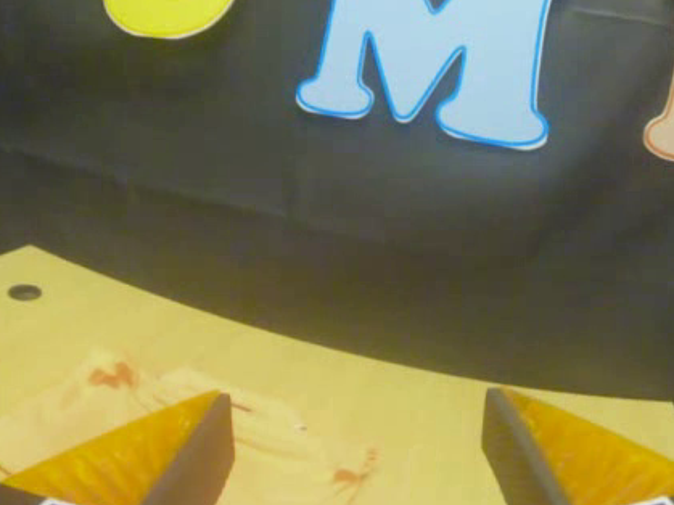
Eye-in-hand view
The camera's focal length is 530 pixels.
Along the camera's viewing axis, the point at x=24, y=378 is 0.523m out.
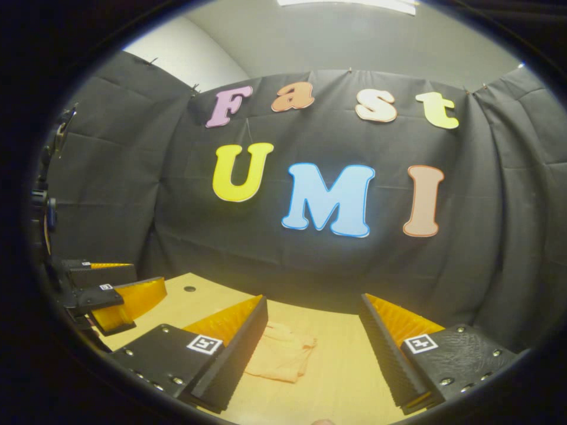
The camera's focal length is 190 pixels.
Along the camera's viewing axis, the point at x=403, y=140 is 0.575m out.
